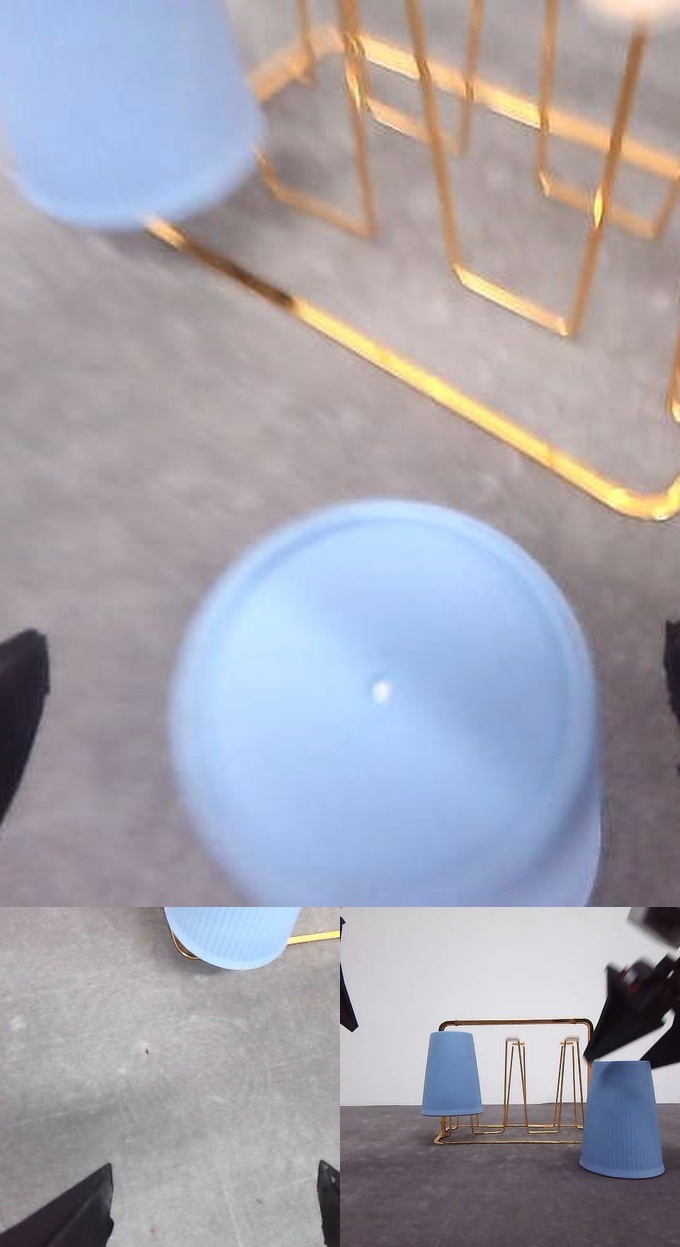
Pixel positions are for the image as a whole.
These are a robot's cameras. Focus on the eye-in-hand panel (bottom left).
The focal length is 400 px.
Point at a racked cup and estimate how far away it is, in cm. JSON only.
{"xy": [232, 913], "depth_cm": 21.6}
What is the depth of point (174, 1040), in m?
0.276
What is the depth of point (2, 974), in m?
0.259
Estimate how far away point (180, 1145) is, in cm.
25.8
